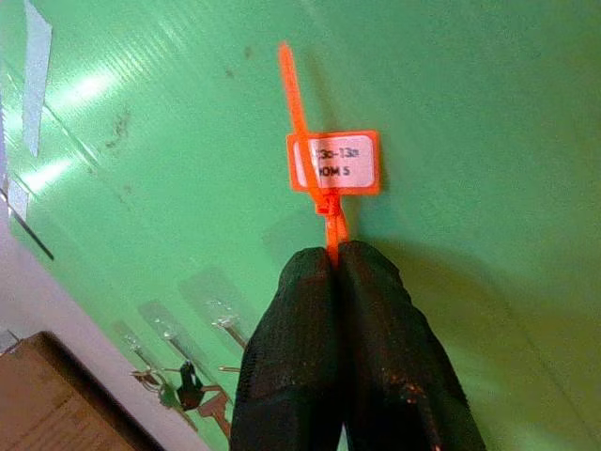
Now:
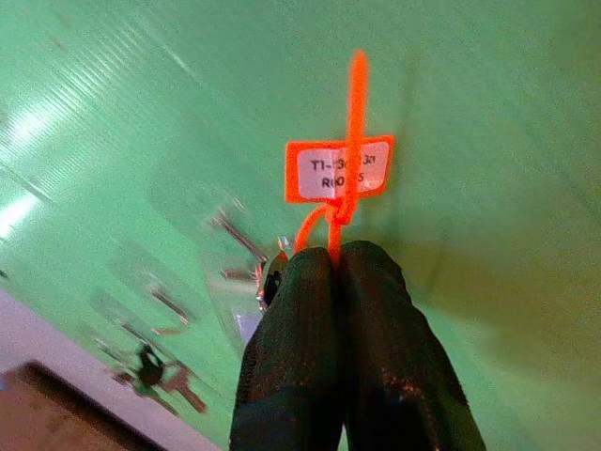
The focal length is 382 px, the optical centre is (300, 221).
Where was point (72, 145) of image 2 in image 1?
[191, 163]
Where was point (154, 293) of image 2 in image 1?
[226, 327]
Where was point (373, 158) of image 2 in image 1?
moved
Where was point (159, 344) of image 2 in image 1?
[205, 367]
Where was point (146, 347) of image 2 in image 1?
[187, 364]
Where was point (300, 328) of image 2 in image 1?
on the gripper
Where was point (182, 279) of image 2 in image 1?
hidden
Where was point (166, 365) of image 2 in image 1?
[206, 389]
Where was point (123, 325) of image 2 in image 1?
[170, 339]
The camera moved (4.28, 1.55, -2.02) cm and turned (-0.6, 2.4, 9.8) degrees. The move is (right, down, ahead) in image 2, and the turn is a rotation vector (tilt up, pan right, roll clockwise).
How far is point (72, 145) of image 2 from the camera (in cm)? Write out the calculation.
Match in image 1: (191, 163)
Lens distortion: small
Corrected for the turn = (191, 163) rotated by (0.6, -2.4, -9.8) degrees = (165, 179)
Disparity in x = 165 − 72 = 93 px
Pixels from centre = 165 − 300 = -135 px
Depth = (focal length × move right − pixels from centre × move ahead) ÷ disparity = (382 × 4.28 − (-135) × (-2.02)) ÷ 93 = (1634.96 − 272.7) ÷ 93 = 1362.26 ÷ 93 = 14.6 cm
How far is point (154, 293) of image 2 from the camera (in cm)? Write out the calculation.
Match in image 1: (226, 327)
Lens distortion: small
Corrected for the turn = (226, 327) rotated by (0.6, -2.4, -9.8) degrees = (229, 336)
Disparity in x = 229 − 154 = 75 px
Pixels from centre = 229 − 300 = -71 px
Depth = (focal length × move right − pixels from centre × move ahead) ÷ disparity = (382 × 4.28 − (-71) × (-2.02)) ÷ 75 = (1634.96 − 143.42) ÷ 75 = 1491.54 ÷ 75 = 19.9 cm
